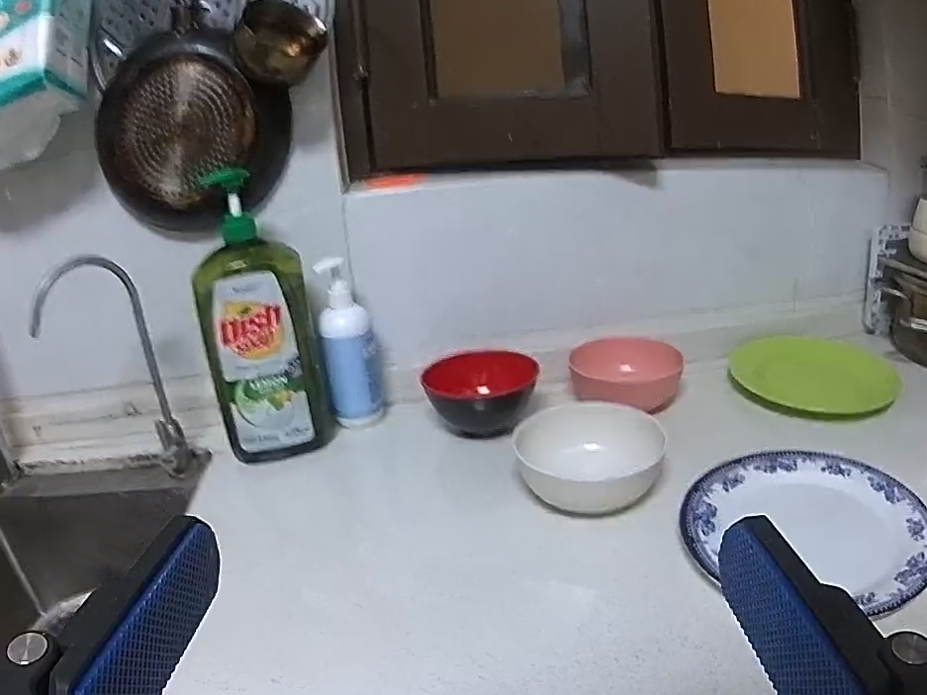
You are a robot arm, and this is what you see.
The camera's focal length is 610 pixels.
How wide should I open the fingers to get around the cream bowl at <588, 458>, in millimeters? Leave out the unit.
126
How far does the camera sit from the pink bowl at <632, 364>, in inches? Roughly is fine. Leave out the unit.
27
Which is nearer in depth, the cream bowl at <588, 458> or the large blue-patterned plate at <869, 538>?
large blue-patterned plate
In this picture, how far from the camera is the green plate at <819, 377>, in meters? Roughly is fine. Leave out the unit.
0.66
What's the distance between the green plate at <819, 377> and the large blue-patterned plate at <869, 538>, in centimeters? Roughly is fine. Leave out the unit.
32
